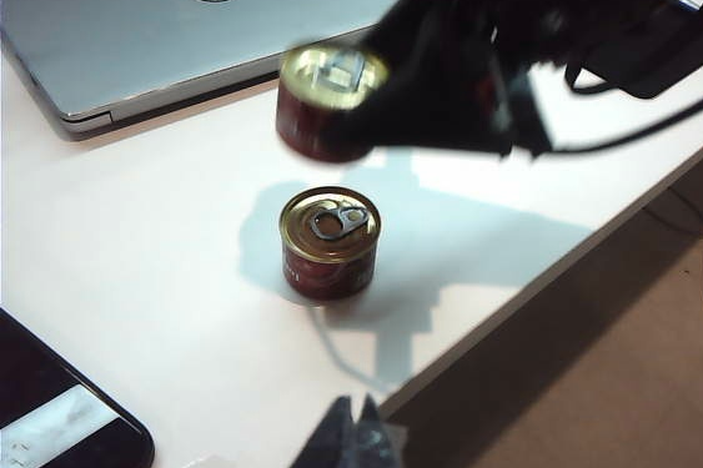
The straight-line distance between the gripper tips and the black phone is 0.206 meters.
